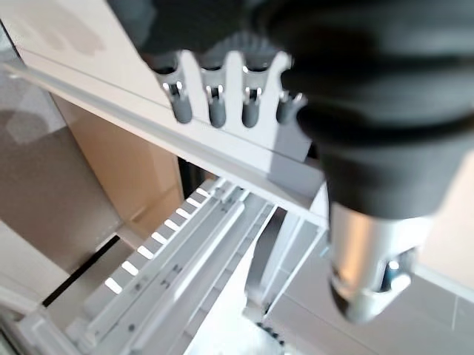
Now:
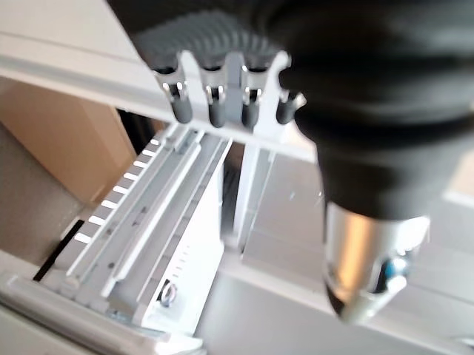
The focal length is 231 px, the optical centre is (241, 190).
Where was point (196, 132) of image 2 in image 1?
[242, 189]
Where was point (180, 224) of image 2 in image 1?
[209, 296]
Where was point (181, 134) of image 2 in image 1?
[229, 189]
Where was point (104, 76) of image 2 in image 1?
[172, 131]
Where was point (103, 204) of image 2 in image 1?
[140, 250]
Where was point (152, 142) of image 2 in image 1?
[200, 192]
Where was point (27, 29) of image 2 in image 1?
[115, 81]
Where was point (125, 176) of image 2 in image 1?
[166, 223]
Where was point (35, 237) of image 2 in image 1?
[74, 246]
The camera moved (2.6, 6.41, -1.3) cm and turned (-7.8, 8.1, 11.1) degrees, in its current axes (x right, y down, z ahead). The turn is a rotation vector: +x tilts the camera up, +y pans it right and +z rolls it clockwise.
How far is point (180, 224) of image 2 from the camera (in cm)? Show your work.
Same point in image 1: (209, 296)
Lens distortion: small
Without the rotation = (209, 296) rotated by (7.8, -8.1, -11.1) degrees = (195, 269)
Shift in y = 269 - 224 = 45 px
Pixels from centre = 269 - 190 = 79 px
Depth = (focal length * move down - pixels from centre * move ahead) / shift = (231 * 6.41 - 79 * (-1.3)) / 45 = (1480.71 - (-102.7)) / 45 = 1583.41 / 45 = 35.2 cm
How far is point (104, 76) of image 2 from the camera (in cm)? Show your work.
Same point in image 1: (172, 131)
Lens distortion: small
Without the rotation = (172, 131) rotated by (7.8, -8.1, -11.1) degrees = (116, 111)
Shift in y = 111 - 76 = 35 px
Pixels from centre = 111 - 190 = -79 px
Depth = (focal length * move down - pixels from centre * move ahead) / shift = (231 * 6.41 - (-79) * (-1.3)) / 35 = (1480.71 - 102.7) / 35 = 1378.01 / 35 = 39.4 cm
